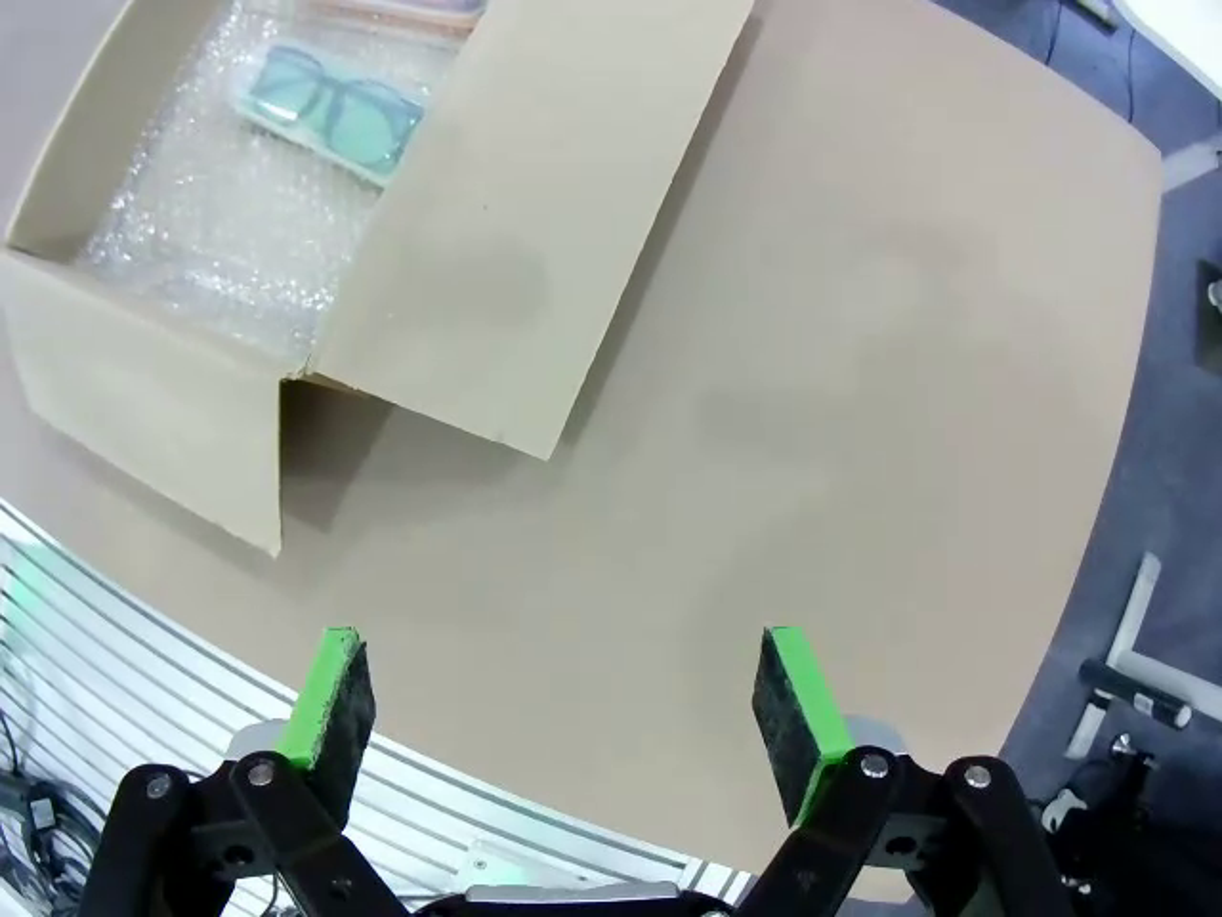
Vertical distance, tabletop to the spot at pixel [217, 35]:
0.6 in
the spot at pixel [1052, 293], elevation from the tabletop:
0.0 in
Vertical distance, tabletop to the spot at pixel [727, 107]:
0.0 in
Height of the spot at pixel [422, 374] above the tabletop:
2.9 in
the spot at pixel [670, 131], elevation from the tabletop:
1.6 in
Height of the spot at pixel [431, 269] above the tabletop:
3.2 in
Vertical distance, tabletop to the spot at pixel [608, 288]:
1.5 in
